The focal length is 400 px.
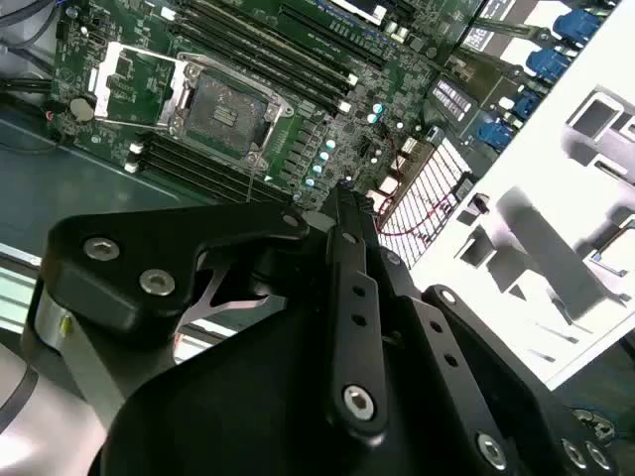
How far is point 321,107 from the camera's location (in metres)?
0.331

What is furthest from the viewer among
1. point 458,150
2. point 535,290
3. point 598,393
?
point 598,393

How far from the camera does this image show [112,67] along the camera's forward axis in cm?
27.9

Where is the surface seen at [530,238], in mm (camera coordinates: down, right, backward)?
(2, 205, -374)

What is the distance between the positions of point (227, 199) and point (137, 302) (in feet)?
1.057

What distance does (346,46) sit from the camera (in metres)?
0.306

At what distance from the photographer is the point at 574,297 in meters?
0.295

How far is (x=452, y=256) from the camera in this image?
8.94 inches

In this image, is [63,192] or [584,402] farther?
[584,402]

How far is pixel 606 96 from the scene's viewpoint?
29.7 centimetres

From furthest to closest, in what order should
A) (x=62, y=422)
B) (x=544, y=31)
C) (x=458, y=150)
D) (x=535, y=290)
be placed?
1. (x=535, y=290)
2. (x=62, y=422)
3. (x=458, y=150)
4. (x=544, y=31)

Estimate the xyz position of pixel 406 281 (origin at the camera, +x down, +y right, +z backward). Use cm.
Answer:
(1.3, 2.7, -11.7)

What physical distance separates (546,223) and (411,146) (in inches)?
6.12

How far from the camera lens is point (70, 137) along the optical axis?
355 millimetres

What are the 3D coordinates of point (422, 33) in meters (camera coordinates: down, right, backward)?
(-0.155, 0.081, -0.299)

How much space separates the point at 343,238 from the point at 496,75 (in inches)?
6.42

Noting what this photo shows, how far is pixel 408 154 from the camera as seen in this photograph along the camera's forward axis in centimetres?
33.5

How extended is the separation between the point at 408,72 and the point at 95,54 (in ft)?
0.837

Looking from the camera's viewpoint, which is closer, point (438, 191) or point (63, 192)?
point (438, 191)

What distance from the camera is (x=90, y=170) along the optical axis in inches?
13.73

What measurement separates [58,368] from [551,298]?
0.497 m

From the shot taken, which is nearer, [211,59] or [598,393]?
[211,59]

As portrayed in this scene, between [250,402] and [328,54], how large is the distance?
0.301 metres
